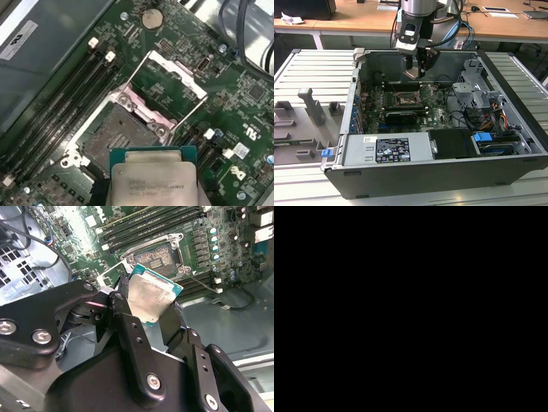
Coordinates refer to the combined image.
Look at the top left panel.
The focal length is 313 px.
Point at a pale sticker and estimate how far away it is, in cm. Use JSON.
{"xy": [17, 40], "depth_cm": 19.5}
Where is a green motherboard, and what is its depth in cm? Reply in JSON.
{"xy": [264, 115], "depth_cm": 29.8}
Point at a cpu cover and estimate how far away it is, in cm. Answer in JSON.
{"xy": [174, 85], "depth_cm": 30.2}
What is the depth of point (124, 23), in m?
0.307
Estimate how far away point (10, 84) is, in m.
0.234
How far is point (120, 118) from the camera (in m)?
0.296
